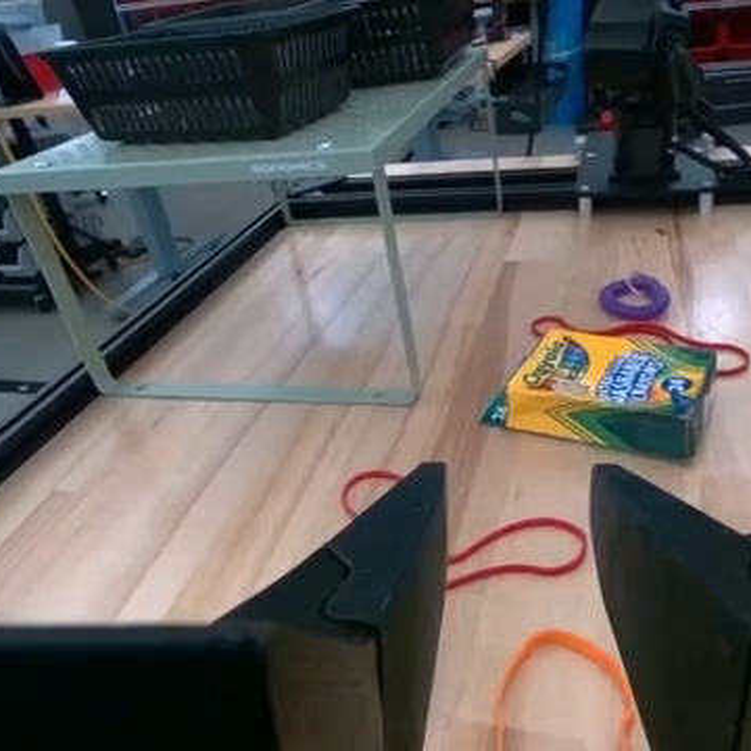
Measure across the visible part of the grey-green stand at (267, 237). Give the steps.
Real size ≈ 15.9 cm
Opposite edges: (246, 142), (304, 400)
Apparent size = sqrt((304 - 246)^2 + (400 - 142)^2) = 264 px
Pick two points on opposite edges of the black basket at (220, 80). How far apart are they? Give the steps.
Real size ≈ 15.1 cm
Opposite edges: (73, 99), (346, 64)
Apparent size = sqrt((346 - 73)^2 + (99 - 64)^2) = 275 px
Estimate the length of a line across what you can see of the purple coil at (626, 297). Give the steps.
Real size ≈ 4.8 cm
Opposite edges: (599, 297), (670, 297)
Apparent size = 670 - 599 = 71 px
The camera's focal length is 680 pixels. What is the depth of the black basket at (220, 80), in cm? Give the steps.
Distance = focal length * real size / apparent size = 680 * 15.1 / 275 = 37.3 cm
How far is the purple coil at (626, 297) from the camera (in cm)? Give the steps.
Distance = focal length * real size / apparent size = 680 * 4.8 / 71 = 46.0 cm
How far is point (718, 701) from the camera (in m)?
0.065
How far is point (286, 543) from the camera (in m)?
0.323
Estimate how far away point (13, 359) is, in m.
2.301
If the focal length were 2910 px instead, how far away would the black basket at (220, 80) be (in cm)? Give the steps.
Distance = focal length * real size / apparent size = 2910 * 15.1 / 275 = 159.8 cm
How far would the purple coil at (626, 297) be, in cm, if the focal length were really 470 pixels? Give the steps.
Distance = focal length * real size / apparent size = 470 * 4.8 / 71 = 31.8 cm
